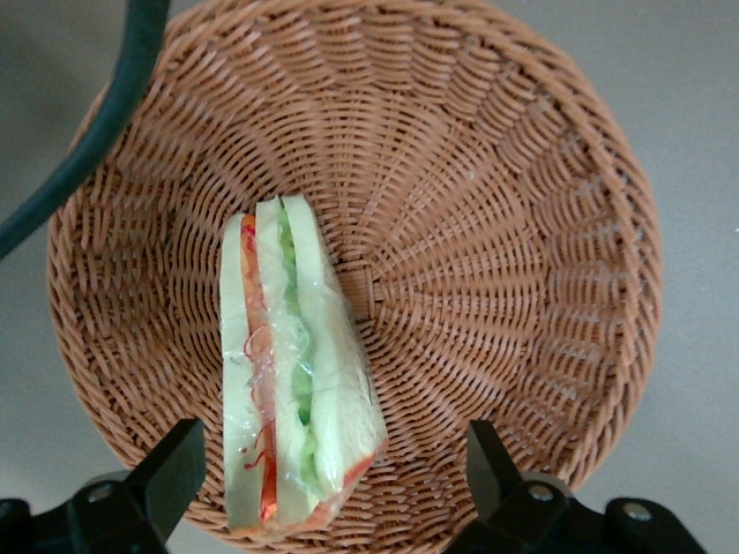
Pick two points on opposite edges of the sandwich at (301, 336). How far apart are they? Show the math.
Physical size ≈ 14.7 cm
Edge pixels: (299, 196), (306, 528)
Size in the image = sqrt((306 - 299)^2 + (528 - 196)^2) = 332 px
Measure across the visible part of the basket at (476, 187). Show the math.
Physical size ≈ 29.1 cm
Edge pixels: (49, 276), (659, 276)
Size in the image = 659 - 49 = 610 px
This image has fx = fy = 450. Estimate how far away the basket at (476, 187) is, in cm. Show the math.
Depth = focal length * physical size / size in the image = 450 * 29.1 / 610 = 21.5 cm
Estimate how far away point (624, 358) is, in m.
0.200
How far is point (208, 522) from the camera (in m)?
0.244
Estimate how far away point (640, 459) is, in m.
0.269
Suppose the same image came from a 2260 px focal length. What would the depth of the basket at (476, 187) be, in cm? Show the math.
Depth = focal length * physical size / size in the image = 2260 * 29.1 / 610 = 107.8 cm
